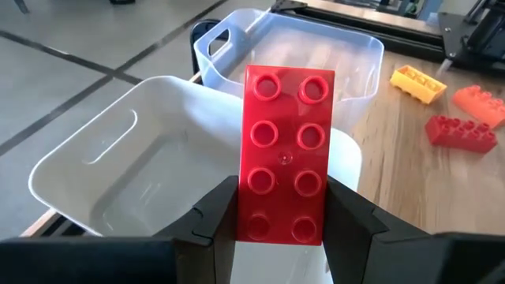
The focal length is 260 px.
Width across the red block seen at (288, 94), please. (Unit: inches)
About 1.2 inches across.
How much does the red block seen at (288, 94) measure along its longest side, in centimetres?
My estimate is 6.3 centimetres.
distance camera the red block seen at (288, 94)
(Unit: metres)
It's 0.090 metres away.
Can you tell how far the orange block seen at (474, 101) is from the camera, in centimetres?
33.3 centimetres, roughly.
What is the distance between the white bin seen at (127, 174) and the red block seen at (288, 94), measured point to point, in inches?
Around 7.9 inches.
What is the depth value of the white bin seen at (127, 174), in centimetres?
Close to 23.5 centimetres.
